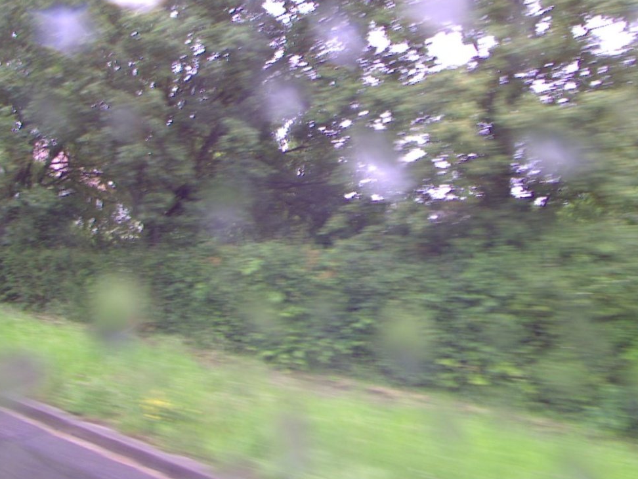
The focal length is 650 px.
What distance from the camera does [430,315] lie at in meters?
9.75

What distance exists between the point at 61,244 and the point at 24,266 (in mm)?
1142

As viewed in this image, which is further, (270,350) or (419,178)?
(270,350)

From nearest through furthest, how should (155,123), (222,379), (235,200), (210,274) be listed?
(222,379), (155,123), (210,274), (235,200)

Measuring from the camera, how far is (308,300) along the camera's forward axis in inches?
440

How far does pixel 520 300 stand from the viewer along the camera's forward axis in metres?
9.16

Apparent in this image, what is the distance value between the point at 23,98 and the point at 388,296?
879cm

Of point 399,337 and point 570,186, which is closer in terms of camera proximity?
point 570,186

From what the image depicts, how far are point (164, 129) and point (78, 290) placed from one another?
4020 millimetres

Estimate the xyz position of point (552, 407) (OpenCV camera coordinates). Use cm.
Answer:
(331, 229, 894)

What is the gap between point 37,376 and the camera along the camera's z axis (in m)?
7.18

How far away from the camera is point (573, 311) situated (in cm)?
883

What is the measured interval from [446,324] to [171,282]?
234 inches

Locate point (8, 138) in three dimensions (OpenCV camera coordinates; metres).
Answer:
(-5.73, -1.76, 12.30)

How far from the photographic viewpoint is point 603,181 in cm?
932

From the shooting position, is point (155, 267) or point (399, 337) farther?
point (155, 267)

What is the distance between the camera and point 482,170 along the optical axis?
9.79 meters

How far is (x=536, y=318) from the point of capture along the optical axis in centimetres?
902

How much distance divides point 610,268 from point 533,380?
72.1 inches

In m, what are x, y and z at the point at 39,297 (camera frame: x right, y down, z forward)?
(-6.89, 1.41, 16.09)

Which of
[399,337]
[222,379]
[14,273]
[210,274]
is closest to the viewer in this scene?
[222,379]

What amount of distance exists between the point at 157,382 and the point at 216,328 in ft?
18.5

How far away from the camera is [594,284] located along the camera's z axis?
342 inches
